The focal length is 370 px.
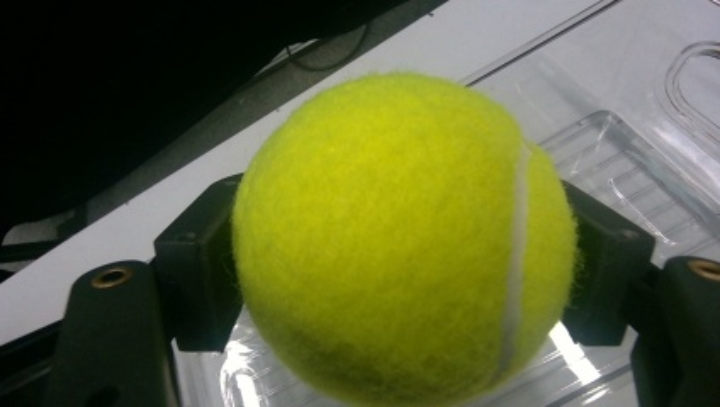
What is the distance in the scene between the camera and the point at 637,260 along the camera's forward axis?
0.233 ft

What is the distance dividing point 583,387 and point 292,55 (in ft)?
3.96

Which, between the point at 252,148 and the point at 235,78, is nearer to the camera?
the point at 252,148

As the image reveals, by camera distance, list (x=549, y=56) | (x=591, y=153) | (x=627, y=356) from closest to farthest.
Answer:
(x=627, y=356), (x=591, y=153), (x=549, y=56)

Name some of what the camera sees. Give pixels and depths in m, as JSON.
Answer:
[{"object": "tennis ball", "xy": [399, 243], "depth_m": 0.056}]

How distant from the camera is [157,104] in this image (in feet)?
3.33

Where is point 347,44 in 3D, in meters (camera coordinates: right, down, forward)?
(-0.034, -0.487, 1.121)

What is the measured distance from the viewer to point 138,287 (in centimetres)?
6.8

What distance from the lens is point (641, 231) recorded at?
0.07 meters

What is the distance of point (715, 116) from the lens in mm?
172

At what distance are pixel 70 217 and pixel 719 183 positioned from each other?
153.0 cm

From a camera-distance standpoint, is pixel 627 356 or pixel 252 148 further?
pixel 252 148

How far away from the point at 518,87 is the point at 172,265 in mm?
207

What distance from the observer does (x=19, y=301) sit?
26.0cm

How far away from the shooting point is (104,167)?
1.11 meters

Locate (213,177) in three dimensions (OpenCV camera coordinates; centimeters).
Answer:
(-10.1, -1.9, 25.5)

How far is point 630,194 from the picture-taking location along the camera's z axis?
6.69 inches
